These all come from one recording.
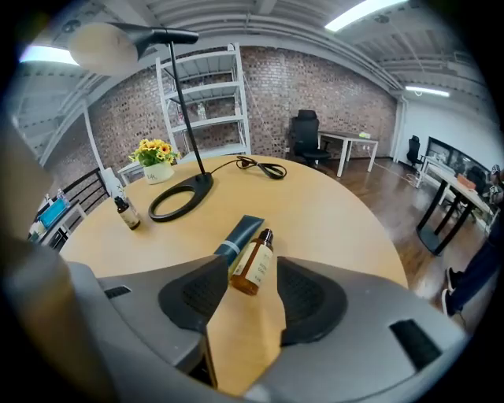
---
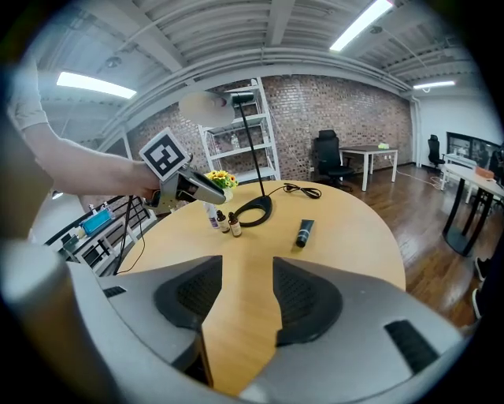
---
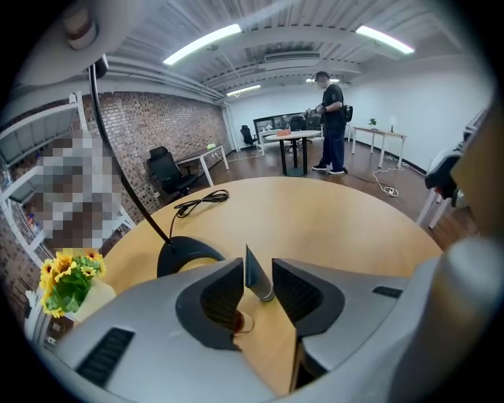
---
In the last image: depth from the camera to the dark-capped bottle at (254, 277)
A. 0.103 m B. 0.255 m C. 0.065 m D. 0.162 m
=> A. 0.103 m
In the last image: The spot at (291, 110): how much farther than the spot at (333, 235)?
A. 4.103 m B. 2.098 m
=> A. 4.103 m
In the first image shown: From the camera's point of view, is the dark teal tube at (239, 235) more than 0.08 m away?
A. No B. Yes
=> B. Yes
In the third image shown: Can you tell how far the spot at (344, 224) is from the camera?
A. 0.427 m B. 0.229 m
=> B. 0.229 m
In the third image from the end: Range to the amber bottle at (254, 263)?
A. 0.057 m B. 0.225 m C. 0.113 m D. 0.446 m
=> C. 0.113 m
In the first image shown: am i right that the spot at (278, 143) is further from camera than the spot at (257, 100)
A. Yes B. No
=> A. Yes
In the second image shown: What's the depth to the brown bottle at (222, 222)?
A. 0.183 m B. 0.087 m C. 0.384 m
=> C. 0.384 m
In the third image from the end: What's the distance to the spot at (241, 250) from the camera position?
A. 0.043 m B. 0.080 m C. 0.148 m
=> C. 0.148 m
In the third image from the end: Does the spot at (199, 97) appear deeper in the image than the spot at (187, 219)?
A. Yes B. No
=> A. Yes
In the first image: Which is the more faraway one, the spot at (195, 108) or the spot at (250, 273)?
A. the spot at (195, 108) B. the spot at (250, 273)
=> A. the spot at (195, 108)
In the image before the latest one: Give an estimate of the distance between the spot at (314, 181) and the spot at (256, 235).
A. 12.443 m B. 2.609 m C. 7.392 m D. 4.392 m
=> B. 2.609 m
